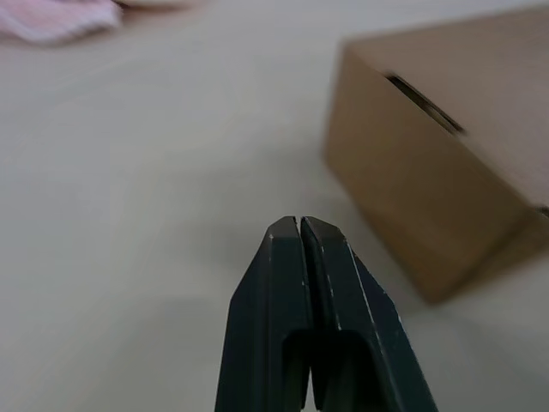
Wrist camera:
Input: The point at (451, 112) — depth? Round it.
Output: 10 cm
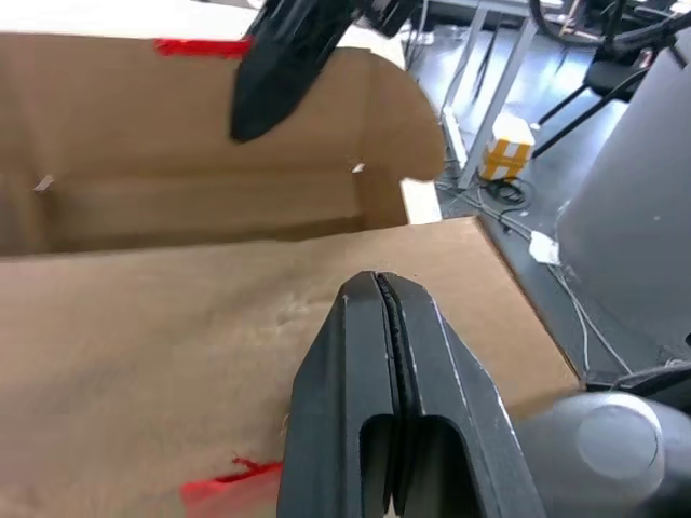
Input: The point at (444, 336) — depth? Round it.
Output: 7 cm
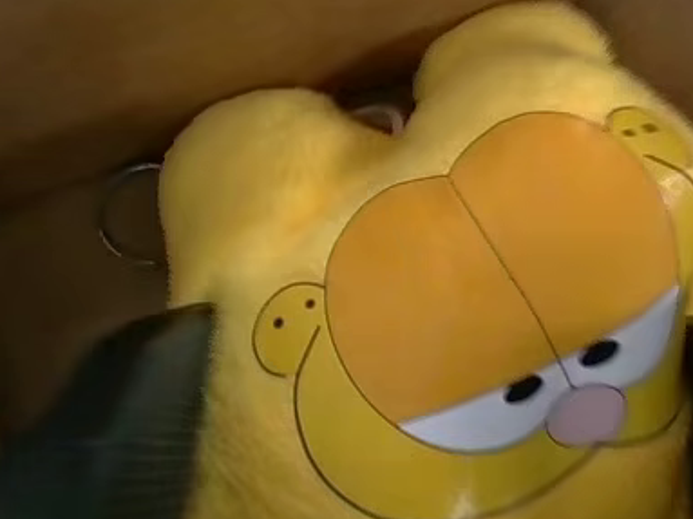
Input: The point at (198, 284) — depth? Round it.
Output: 10 cm
